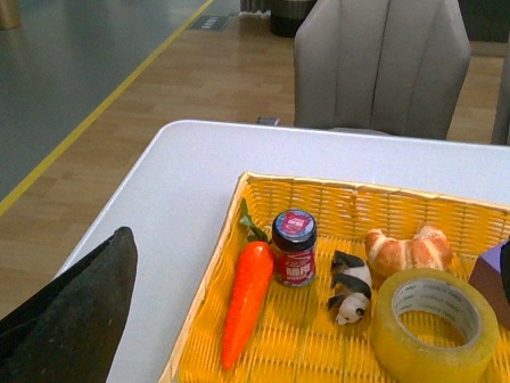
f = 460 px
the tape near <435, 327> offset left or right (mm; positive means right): +160
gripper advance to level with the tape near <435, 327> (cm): 23.5
